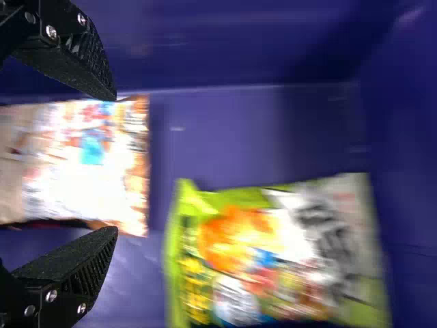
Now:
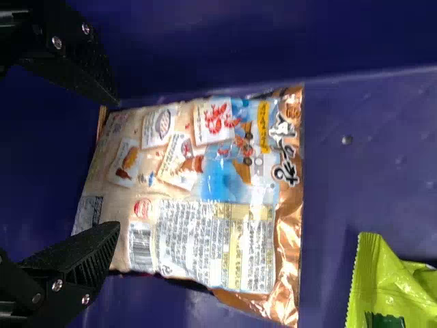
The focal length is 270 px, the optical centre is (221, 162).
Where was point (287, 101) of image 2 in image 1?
[137, 103]
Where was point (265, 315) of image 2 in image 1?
[124, 231]
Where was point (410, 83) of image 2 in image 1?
[210, 94]
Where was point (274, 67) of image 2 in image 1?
[130, 80]
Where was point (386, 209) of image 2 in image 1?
[197, 165]
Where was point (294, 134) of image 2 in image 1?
[141, 122]
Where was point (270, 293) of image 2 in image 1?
[126, 217]
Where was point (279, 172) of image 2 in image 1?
[132, 146]
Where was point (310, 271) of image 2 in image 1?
[155, 207]
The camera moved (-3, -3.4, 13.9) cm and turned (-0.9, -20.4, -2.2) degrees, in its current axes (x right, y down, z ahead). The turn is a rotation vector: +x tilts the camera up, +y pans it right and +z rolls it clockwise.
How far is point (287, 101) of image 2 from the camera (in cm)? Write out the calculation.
Match in image 1: (137, 103)
Lens distortion: small
With the camera's turn undone = (137, 103) rotated by (0.9, 20.4, 2.2) degrees = (238, 100)
Disparity in x = 238 - 287 = -49 px
Pixels from centre = 238 - 221 = 17 px
Depth = (focal length * move right - pixels from centre * move ahead) / disparity = (270 * (-3) - 17 * 13.9) / (-49) = (-810 - 236.3) / (-49) = -1046.3 / (-49) = 21.4 cm
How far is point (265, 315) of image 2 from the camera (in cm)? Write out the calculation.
Match in image 1: (124, 231)
Lens distortion: small
With the camera's turn undone = (124, 231) rotated by (0.9, 20.4, 2.2) degrees = (222, 221)
Disparity in y = 221 - 315 = -94 px
Pixels from centre = 221 - 162 = 59 px
Depth = (focal length * move down - pixels from centre * move ahead) / disparity = (270 * (-3.4) - 59 * 13.9) / (-94) = (-918 - 820.1) / (-94) = -1738.1 / (-94) = 18.5 cm
